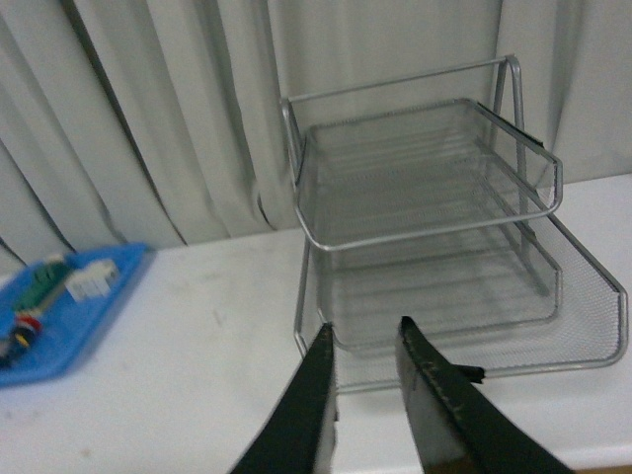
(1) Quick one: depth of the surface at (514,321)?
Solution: The surface at (514,321) sits about 42.0cm away.
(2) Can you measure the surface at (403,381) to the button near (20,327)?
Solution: Looks like 66.9cm.
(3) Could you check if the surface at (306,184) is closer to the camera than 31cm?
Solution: No
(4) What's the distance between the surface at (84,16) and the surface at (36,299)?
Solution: It's about 43.2cm.
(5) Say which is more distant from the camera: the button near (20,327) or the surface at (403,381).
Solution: The button near (20,327) is deeper.
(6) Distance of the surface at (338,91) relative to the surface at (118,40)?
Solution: 31.8cm
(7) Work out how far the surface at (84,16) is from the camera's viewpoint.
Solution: Estimated at 51.8cm.
